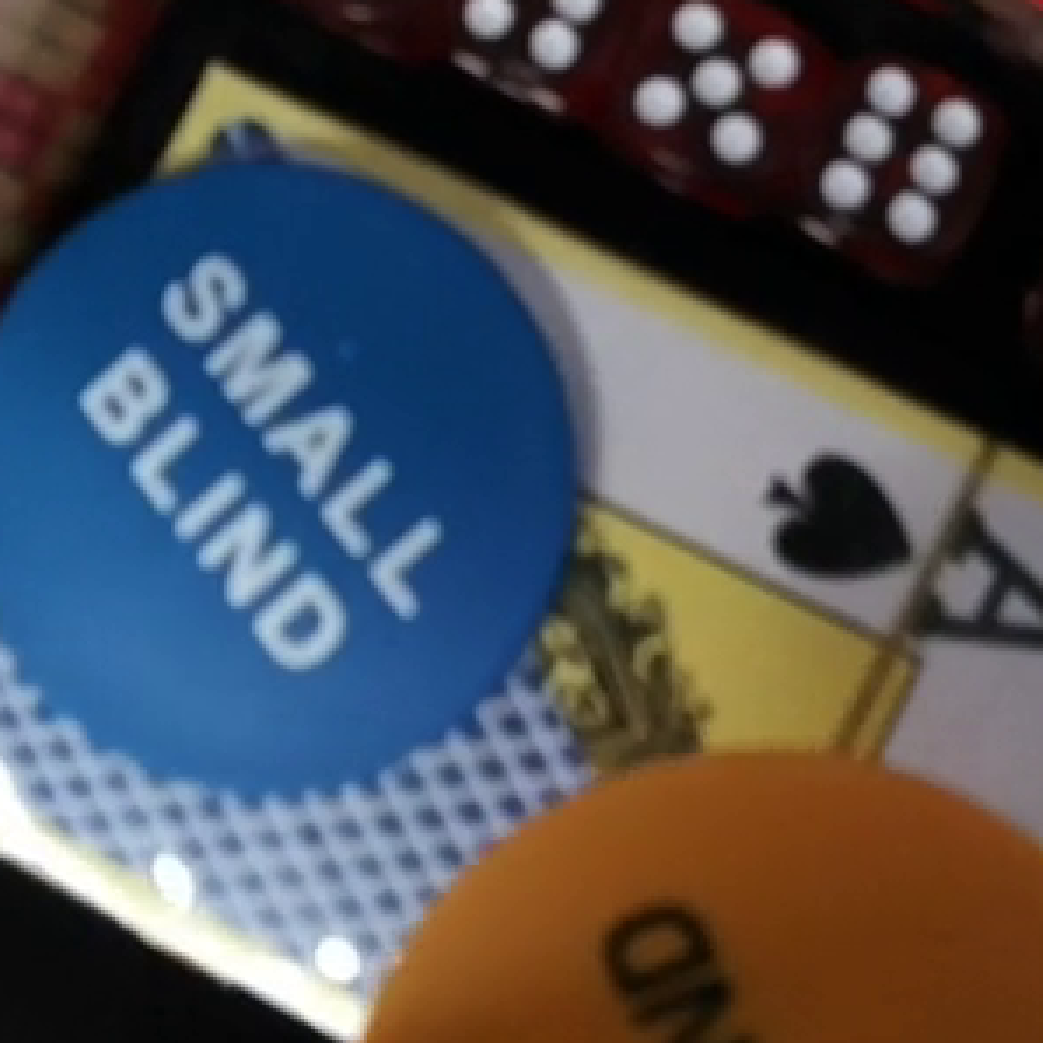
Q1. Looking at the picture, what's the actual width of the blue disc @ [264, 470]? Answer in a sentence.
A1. I'd say 4.8 centimetres.

